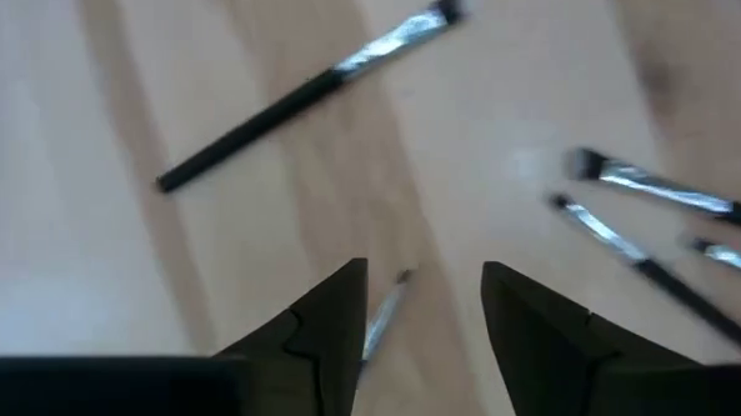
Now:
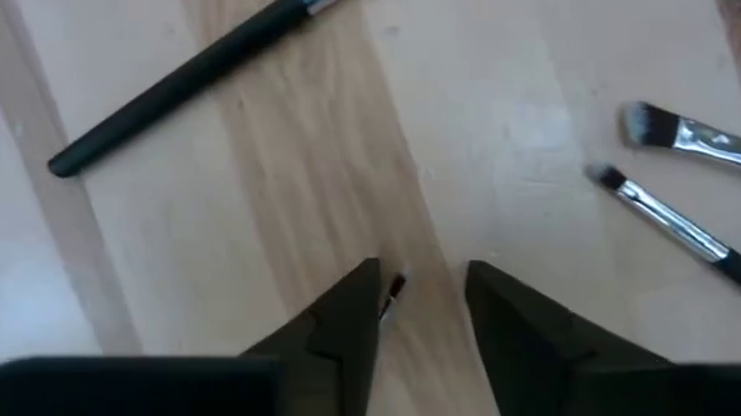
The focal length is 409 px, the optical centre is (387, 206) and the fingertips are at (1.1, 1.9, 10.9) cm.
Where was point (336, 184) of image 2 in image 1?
[361, 203]
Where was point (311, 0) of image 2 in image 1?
[346, 72]
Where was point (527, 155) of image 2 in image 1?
[503, 185]
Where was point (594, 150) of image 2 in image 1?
[552, 182]
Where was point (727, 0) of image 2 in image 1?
[645, 80]
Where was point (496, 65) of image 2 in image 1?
[482, 122]
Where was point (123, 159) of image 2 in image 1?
[206, 180]
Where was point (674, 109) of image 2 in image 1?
[610, 153]
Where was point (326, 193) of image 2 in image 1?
[353, 209]
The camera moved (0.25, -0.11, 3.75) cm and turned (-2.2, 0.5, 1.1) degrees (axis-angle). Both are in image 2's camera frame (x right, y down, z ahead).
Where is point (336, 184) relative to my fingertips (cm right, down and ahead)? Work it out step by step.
Match in image 1: (361, 203)
Lens distortion: small
With the camera's turn undone = (361, 203) rotated by (2.2, -0.5, -1.1) degrees = (357, 188)
Parallax in x = 357 − 336 = 21 px
Pixels from centre = 357 − 387 = -30 px
Depth = (focal length × move right − pixels from centre × move ahead) / parallax = (409 × 0.25 − (-30) × 3.75) / 21 = (102.25 − (-112.5)) / 21 = 214.75 / 21 = 10.2 cm
Right of the camera = (x − centre x) × depth / focal length = (336 − 387) × 10.2 / 409 = -1.3 cm
Down from the camera = (y − centre y) × depth / focal length = (184 − 206) × 10.2 / 409 = -0.5 cm
Offset = (right, down, depth) − fingertips = (-1.3, -0.5, 10.2) − (1.1, 1.9, 10.9) = (-2.4, -2.4, -0.7) cm
Would the fingertips close on that exact spot? no
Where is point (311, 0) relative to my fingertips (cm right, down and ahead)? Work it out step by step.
Match in image 1: (346, 72)
Lens distortion: small
With the camera's turn undone = (346, 72) rotated by (2.2, -0.5, -1.1) degrees = (339, 55)
Parallax in y = 55 − 0 = 55 px
Pixels from centre = 55 − 206 = -151 px
Depth = (focal length × move down − pixels from centre × move ahead) / parallax = (409 × (-0.11) − (-151) × 3.75) / 55 = (-44.99 − (-566.25)) / 55 = 521.26 / 55 = 9.5 cm
Right of the camera = (x − centre x) × depth / focal length = (311 − 387) × 9.5 / 409 = -1.8 cm
Down from the camera = (y − centre y) × depth / focal length = (0 − 206) × 9.5 / 409 = -4.8 cm
Offset = (right, down, depth) − fingertips = (-1.8, -4.8, 9.5) − (1.1, 1.9, 10.9) = (-2.9, -6.7, -1.4) cm
Would the fingertips close on that exact spot? no
